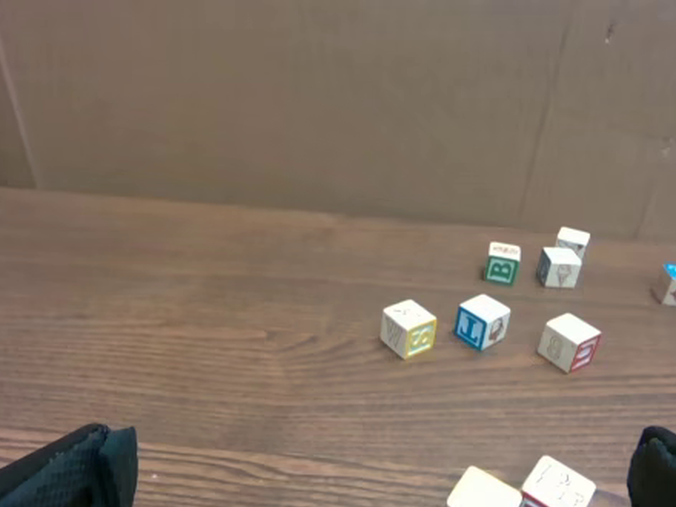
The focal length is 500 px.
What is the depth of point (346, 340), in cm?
40.1
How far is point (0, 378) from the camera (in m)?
0.338
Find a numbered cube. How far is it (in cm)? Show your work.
Position in the image: (409, 328)
Edge pixels: (408, 300), (408, 357)
Span in pixels = 357 - 300 = 57 px
True span ≈ 4.4 cm
Depth = focal length * true span / span in pixels = 500 * 4.4 / 57 = 38.6 cm
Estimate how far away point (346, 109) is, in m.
0.576
